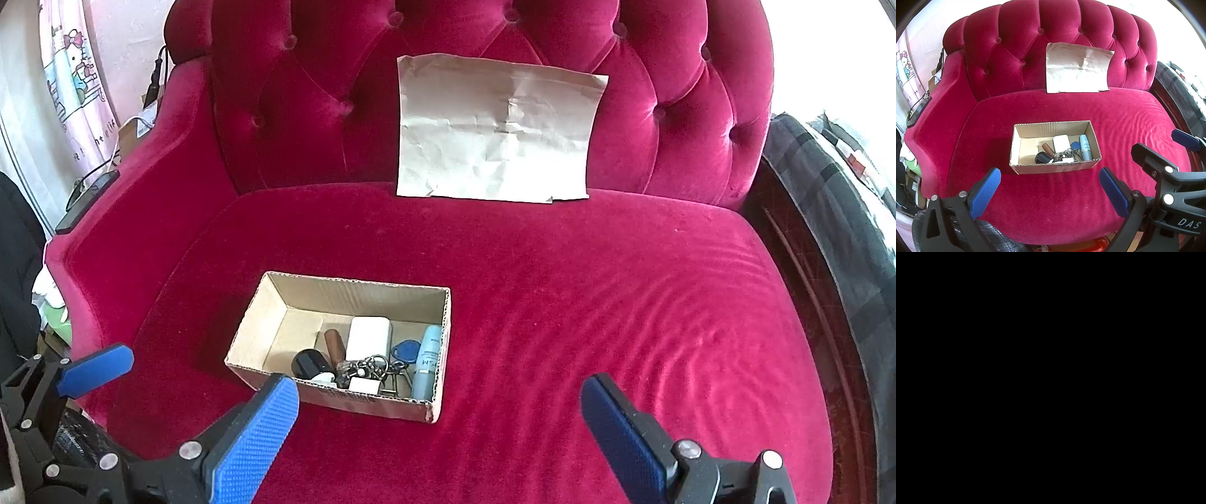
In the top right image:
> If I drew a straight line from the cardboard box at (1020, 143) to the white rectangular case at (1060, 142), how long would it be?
12.4 cm
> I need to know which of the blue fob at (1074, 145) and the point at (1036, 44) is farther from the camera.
The point at (1036, 44)
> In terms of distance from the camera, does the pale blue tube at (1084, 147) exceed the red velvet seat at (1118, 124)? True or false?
False
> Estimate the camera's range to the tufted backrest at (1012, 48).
39.7 cm
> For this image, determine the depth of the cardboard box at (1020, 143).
35.3 cm
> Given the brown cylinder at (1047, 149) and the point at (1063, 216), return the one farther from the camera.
The brown cylinder at (1047, 149)
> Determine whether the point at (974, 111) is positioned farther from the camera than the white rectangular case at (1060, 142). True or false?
True
